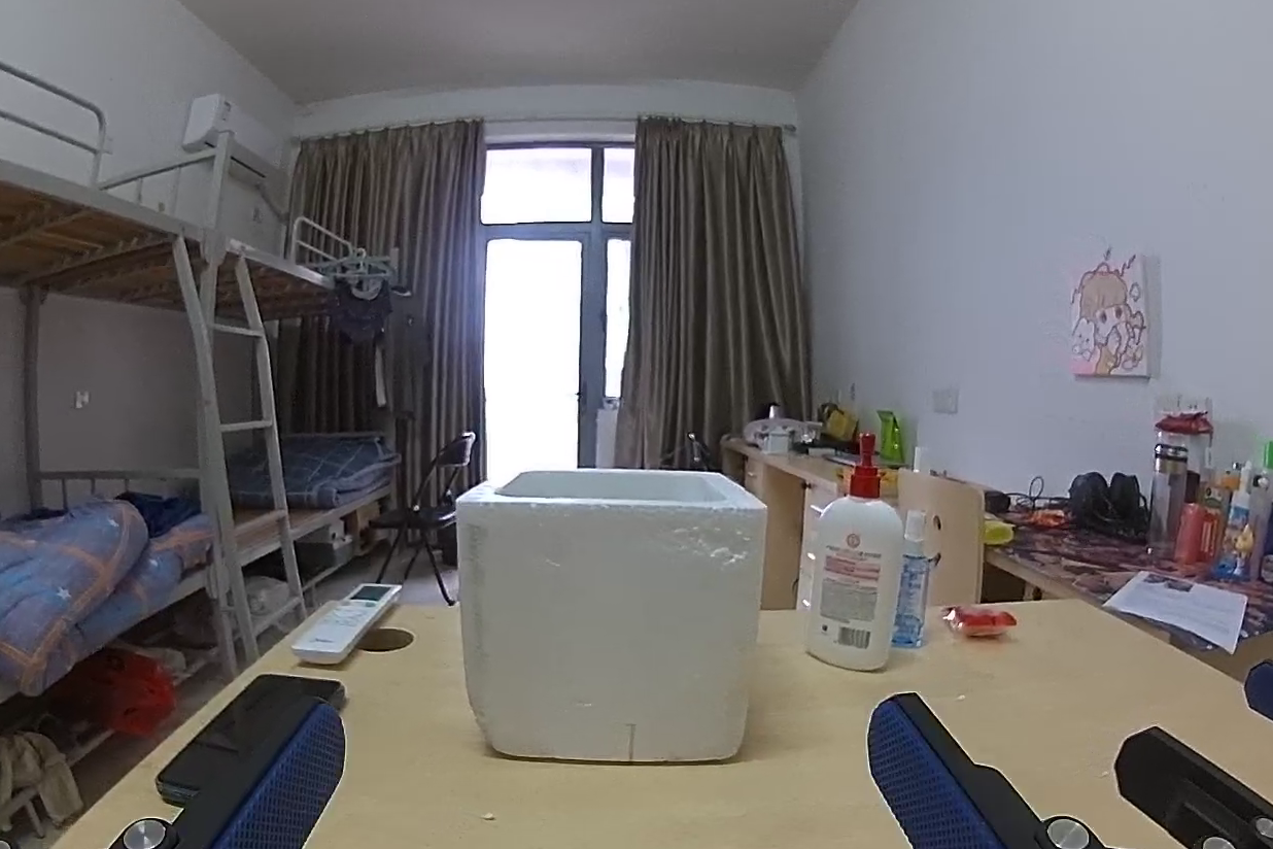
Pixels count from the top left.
The arm nudges the foam block located at (608,589) directly toward the lotion bottle located at (859,529). In which image direction does the foam block located at (608,589) move, left or right?
Right
If you flipped this picture across its vertical axis, on which side of the lotion bottle located at (859,529) would the foam block located at (608,589) be: right or left?
Right
